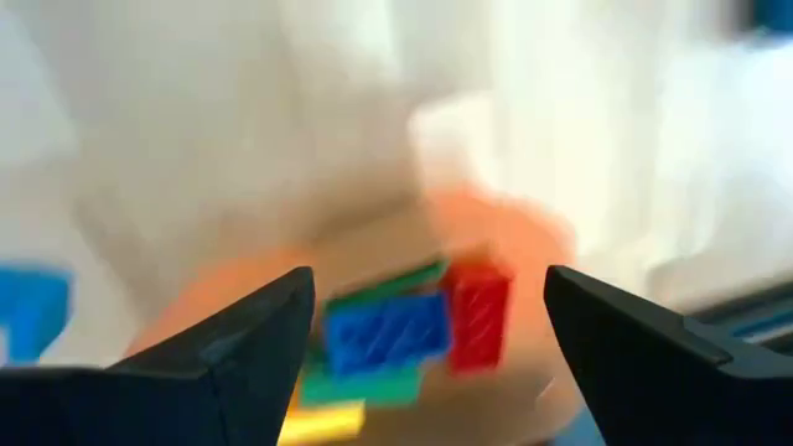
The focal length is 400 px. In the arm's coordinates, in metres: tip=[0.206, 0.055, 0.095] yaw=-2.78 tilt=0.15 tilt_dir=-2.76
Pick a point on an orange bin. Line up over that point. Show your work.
Orange bin: pixel (521, 248)
Going straight down, the gripper lands at: (385, 188)
Offset right in the image ~ 0.082 m
Offset up in the image ~ -0.042 m
Image right, in the arm's axes = (cos(yaw), sin(yaw)) = (cos(-2.78), sin(-2.78)) = (-0.935, -0.354)
Image up, in the arm's axes = (-sin(yaw), cos(yaw)) = (0.354, -0.935)
Move = offset right * image right + offset up * image up = 0.082 * (-0.935, -0.354) + (-0.042) * (0.354, -0.935) = (-0.092, 0.010) m
Target = tip + move = (0.206, 0.055) + (-0.092, 0.010) = (0.114, 0.065) m
Length of the move = sqrt((-0.092)**2 + 0.010**2) = 0.093 m
Lined up before moving (within 0.02 m)? 0.093 >= 0.02, so no
